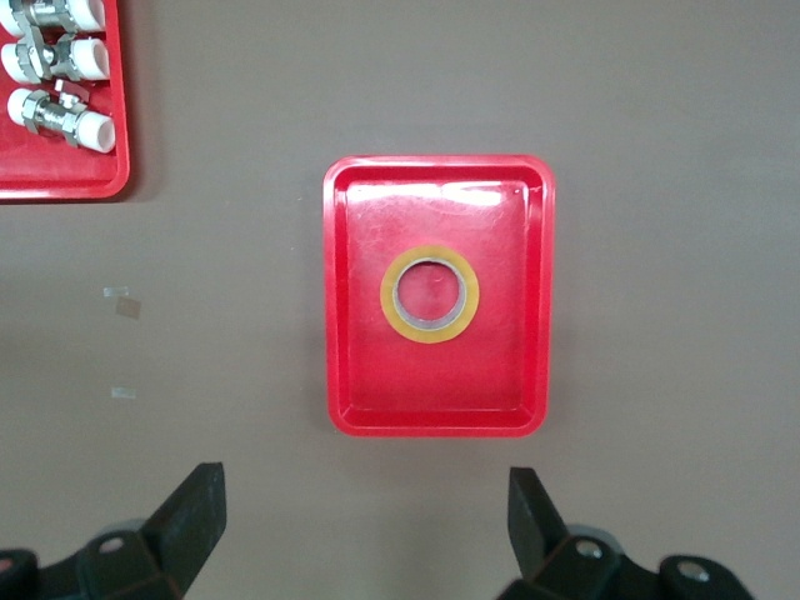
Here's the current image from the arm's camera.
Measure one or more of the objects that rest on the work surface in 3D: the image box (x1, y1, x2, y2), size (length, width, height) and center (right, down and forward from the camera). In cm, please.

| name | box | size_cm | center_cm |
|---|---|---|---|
| red plastic tray | [324, 155, 555, 436] | [32.8, 26.4, 3.4] | [4.6, 0.1, 57.8] |

